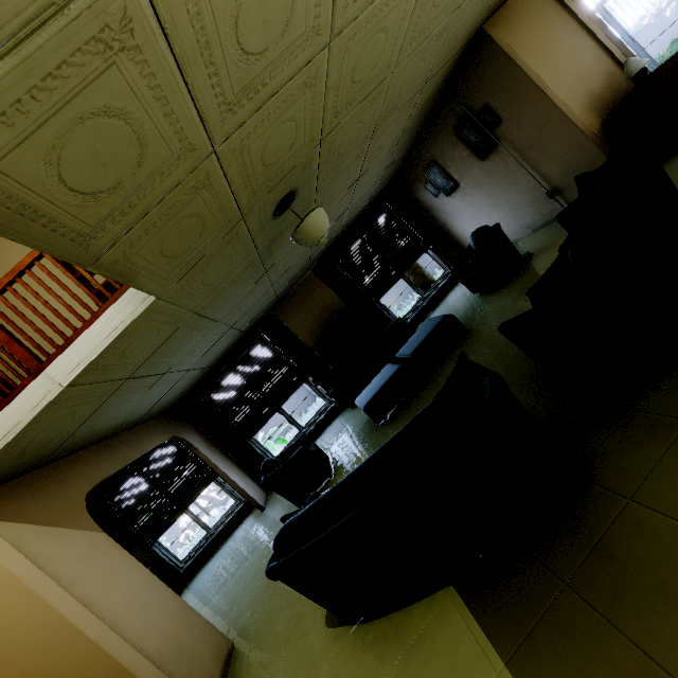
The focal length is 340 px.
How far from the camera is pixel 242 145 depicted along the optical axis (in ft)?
7.15

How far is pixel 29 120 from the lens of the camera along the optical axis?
1129 millimetres

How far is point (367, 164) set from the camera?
196 inches

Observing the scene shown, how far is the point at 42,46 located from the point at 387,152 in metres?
5.10

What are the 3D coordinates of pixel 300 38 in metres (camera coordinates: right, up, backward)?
(-0.21, 1.66, -1.87)

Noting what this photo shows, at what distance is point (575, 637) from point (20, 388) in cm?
406

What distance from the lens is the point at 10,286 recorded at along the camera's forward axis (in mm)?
2939

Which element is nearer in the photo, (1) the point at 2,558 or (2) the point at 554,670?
(2) the point at 554,670

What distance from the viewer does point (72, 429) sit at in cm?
352

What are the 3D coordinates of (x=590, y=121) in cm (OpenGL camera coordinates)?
(328, 284, -442)

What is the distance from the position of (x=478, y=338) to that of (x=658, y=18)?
14.8 meters

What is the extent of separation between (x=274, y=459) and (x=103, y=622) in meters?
2.72

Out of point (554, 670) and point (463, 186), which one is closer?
point (554, 670)

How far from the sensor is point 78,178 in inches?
56.5

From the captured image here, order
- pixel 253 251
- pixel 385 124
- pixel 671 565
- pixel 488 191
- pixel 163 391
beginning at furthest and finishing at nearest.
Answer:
pixel 488 191
pixel 163 391
pixel 385 124
pixel 253 251
pixel 671 565

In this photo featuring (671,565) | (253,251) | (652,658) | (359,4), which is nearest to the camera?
(652,658)

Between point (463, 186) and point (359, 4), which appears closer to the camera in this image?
point (359, 4)

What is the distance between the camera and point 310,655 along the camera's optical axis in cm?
257

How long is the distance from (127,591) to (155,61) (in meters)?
4.16

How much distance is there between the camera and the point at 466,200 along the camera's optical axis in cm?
695

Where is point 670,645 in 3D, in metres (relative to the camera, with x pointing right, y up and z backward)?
(1.14, -1.06, -1.17)

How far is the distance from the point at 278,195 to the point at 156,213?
1.46 metres

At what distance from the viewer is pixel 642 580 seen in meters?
1.36
